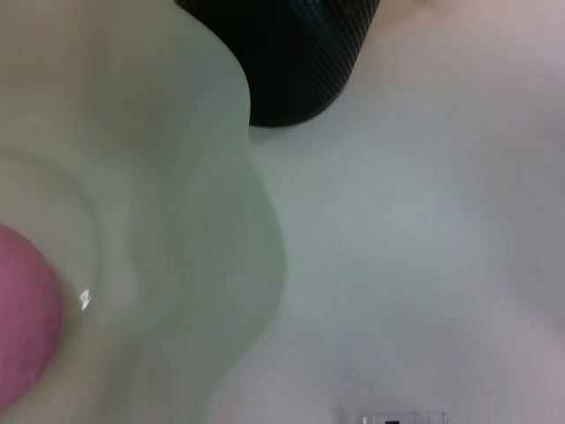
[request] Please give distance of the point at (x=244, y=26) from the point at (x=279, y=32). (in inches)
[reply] Approximately 0.5 inches.
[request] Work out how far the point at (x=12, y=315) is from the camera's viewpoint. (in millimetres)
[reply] 154 millimetres from the camera.
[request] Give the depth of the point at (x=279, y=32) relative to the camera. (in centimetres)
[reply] 18.2 centimetres or so.
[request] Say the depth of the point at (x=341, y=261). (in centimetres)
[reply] Roughly 22.2 centimetres from the viewpoint.
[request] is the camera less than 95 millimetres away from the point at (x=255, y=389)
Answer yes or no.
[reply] No
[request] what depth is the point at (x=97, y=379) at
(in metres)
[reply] I'd estimate 0.193 metres.
